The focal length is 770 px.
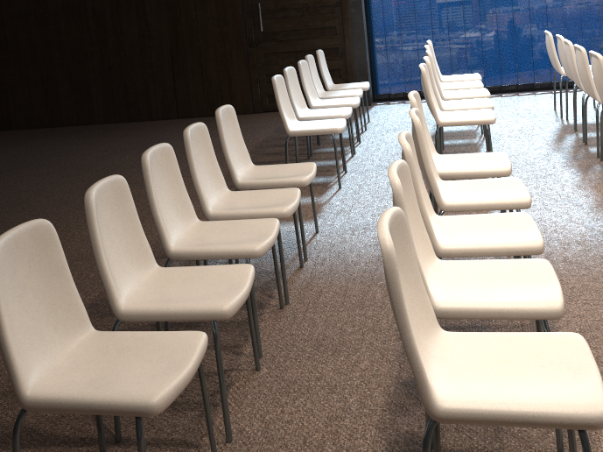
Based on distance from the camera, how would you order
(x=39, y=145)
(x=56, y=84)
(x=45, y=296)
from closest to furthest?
(x=45, y=296)
(x=39, y=145)
(x=56, y=84)

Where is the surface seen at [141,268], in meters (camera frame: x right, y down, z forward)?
(-0.64, 0.16, 3.17)

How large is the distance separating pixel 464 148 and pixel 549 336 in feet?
15.8

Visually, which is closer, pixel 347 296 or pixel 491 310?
pixel 491 310

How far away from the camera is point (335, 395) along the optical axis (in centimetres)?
313

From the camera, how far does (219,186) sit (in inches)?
169

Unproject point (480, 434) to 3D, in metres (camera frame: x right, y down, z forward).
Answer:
(0.60, 0.69, 2.80)

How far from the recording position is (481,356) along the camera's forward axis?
2318 mm

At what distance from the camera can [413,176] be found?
311 centimetres

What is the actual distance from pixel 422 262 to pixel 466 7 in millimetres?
7438

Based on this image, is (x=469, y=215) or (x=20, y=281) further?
(x=469, y=215)

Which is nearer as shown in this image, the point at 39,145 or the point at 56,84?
the point at 39,145

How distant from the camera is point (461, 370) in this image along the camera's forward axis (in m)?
2.26

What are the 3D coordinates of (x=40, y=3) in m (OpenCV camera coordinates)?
(-3.64, -3.04, 10.28)

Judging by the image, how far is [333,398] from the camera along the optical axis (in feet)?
10.2

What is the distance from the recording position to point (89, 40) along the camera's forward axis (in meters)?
10.3

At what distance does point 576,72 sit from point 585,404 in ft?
17.2

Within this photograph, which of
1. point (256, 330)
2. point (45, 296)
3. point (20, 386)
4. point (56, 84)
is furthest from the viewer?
point (56, 84)

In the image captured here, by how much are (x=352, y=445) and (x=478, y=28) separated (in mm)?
7822

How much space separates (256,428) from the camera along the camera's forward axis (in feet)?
9.73

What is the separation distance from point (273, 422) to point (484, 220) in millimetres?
1254

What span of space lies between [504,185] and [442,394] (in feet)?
6.86

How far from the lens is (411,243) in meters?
2.36
